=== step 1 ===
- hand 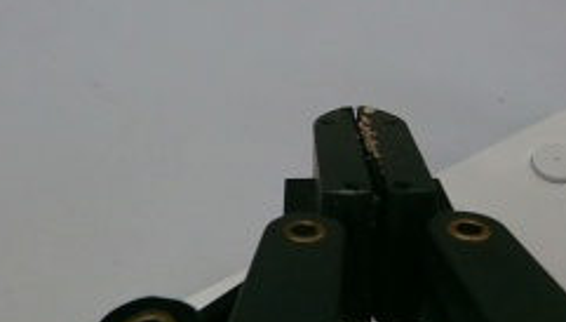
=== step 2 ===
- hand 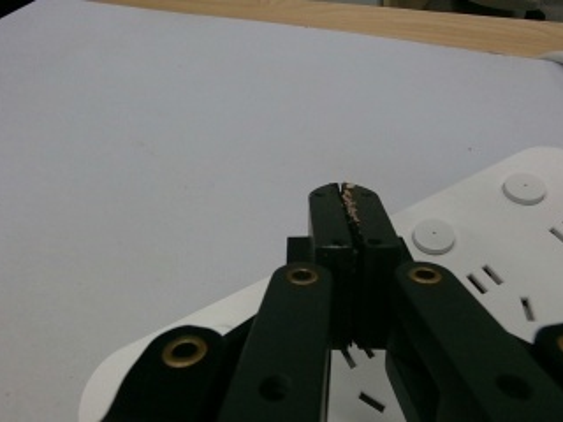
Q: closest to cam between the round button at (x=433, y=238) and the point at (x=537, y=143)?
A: The round button at (x=433, y=238).
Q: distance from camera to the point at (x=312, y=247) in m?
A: Roughly 0.085 metres.
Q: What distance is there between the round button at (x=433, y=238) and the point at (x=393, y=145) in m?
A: Roughly 0.101 metres.
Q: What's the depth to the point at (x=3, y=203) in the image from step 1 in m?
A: Roughly 0.243 metres.
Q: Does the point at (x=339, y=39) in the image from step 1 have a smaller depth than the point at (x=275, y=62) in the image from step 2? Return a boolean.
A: True
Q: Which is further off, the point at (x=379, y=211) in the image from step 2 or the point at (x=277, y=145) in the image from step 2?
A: The point at (x=277, y=145) in the image from step 2.
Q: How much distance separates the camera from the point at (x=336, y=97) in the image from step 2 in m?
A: Roughly 0.272 metres.
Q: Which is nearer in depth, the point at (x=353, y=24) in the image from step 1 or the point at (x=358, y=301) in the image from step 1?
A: The point at (x=358, y=301) in the image from step 1.
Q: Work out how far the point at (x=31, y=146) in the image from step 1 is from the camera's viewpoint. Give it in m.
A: Roughly 0.266 metres.
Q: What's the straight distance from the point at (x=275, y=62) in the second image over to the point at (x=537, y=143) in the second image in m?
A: Roughly 0.210 metres.
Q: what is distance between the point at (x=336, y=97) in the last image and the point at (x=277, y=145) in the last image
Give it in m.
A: Roughly 0.063 metres.
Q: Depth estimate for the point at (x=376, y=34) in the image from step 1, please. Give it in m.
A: Roughly 0.275 metres.
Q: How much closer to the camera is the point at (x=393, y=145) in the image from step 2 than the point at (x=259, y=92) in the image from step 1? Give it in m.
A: 0.037 metres.
